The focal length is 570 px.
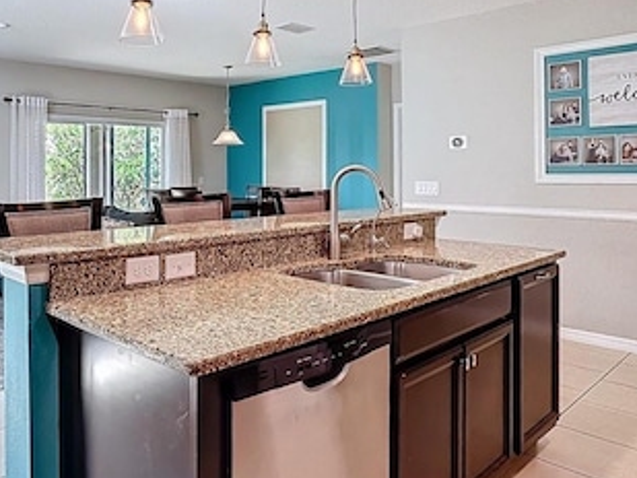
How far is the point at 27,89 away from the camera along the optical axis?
594cm

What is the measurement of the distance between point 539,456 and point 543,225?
7.16ft

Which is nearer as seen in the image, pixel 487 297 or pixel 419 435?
pixel 419 435

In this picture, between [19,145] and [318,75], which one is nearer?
[19,145]

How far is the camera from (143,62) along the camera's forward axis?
6.40m

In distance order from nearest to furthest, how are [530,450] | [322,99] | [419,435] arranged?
1. [419,435]
2. [530,450]
3. [322,99]

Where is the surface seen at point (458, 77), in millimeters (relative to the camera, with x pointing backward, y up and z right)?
(-4955, 1366, 1106)

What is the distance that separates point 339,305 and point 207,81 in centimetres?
699

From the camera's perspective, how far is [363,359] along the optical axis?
1.62 meters

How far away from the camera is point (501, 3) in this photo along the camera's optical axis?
4.55 meters

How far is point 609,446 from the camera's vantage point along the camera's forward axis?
3.10 meters

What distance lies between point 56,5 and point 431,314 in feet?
11.9

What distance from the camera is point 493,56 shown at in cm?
477

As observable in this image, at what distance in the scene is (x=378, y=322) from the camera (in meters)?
1.68

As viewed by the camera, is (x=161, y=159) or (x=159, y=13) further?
(x=161, y=159)

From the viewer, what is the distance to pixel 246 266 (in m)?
2.20

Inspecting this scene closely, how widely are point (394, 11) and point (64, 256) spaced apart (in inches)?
153

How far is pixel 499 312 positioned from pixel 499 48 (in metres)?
3.01

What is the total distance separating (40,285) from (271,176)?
6.78m

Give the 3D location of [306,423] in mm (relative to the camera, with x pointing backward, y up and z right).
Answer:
(-1450, -432, -47)

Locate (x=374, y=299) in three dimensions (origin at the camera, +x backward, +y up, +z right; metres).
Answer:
(-1.78, -0.17, 0.14)

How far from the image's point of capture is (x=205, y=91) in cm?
814

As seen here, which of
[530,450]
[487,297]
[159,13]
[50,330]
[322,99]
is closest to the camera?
[50,330]
